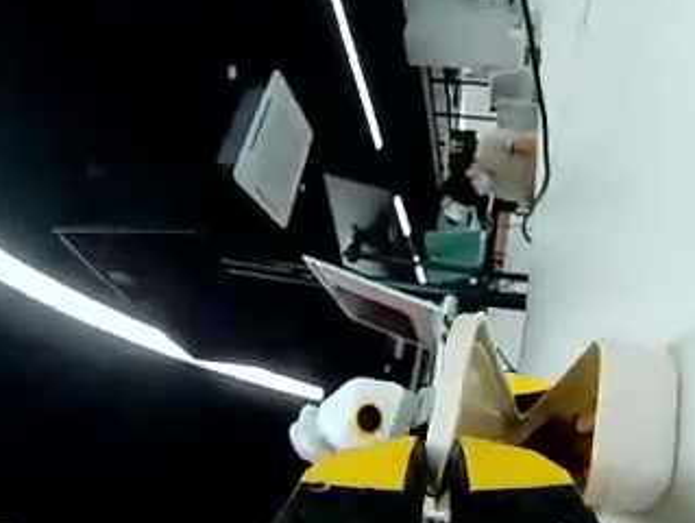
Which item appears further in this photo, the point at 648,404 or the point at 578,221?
the point at 578,221

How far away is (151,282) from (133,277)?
0.128 ft

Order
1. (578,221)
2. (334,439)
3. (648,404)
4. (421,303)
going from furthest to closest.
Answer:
(421,303)
(334,439)
(578,221)
(648,404)

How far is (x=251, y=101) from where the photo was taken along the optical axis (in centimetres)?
310.8

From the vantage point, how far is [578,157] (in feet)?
1.045

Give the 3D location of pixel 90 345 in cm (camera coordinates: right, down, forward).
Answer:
(-149.4, 48.7, 231.3)

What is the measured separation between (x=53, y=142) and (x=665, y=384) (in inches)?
94.92

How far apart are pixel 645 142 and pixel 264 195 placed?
3.257 metres

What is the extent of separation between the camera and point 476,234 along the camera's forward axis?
6.173 ft

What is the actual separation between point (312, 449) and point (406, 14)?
6062mm

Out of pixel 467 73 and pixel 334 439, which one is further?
pixel 467 73

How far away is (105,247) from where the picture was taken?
31.17 inches

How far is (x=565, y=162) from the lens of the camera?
40.1 cm

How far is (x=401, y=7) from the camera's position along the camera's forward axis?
5274 mm

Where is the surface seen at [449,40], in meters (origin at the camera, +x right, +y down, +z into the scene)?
(1.242, -2.877, 5.366)

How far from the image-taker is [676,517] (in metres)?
0.079

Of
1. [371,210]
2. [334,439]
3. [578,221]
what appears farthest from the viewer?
[371,210]

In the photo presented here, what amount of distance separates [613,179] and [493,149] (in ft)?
7.381

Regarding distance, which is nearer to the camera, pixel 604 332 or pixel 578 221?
pixel 604 332

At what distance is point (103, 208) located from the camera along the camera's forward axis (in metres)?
2.246

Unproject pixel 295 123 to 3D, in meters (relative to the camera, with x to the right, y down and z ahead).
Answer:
(-0.445, -1.095, 3.565)

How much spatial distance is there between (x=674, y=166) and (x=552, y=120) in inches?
19.67

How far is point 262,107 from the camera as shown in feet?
10.179
